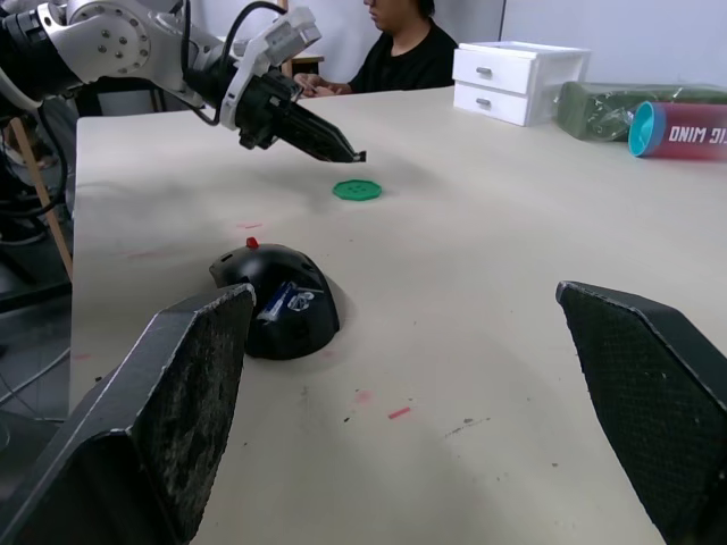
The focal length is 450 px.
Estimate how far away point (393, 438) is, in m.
0.20
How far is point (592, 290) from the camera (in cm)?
9.1
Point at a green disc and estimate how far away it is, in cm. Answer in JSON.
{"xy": [354, 190], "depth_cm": 44.2}
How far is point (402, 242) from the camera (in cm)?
35.4
